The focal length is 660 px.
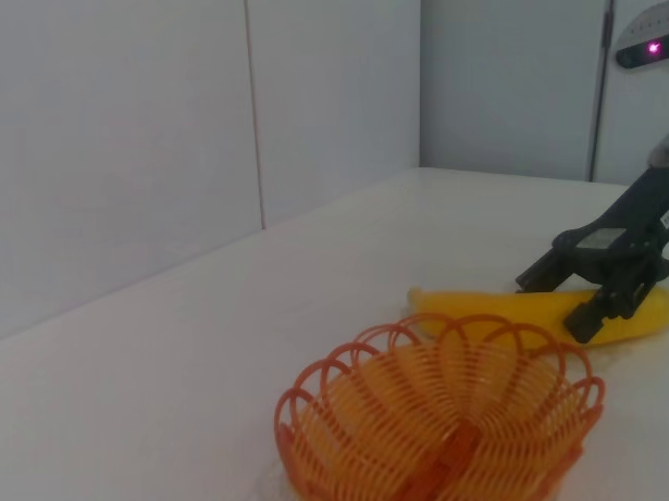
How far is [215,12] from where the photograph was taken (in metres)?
0.645

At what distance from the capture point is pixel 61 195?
1.756 feet

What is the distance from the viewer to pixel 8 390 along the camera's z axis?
448mm

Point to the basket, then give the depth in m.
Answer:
(437, 423), 0.361 m

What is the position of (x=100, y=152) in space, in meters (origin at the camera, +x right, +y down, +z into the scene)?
(-0.196, -0.082, 0.560)

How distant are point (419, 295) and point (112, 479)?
254 mm

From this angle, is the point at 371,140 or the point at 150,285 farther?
the point at 371,140

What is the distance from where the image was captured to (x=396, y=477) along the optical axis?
32.8 cm

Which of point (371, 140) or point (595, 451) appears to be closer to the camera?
point (595, 451)

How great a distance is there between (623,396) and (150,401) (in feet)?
0.975

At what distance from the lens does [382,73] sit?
934 mm

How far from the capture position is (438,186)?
3.088 ft

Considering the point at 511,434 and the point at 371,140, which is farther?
the point at 371,140

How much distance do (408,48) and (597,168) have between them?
32.4cm

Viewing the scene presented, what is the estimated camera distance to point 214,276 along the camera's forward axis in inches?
25.03

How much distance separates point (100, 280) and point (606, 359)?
414 millimetres

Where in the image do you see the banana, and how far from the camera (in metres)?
[480,307], 0.471 metres

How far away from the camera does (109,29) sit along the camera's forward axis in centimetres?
54.8

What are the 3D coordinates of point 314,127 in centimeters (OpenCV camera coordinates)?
(-2.4, -15.2, 81.8)
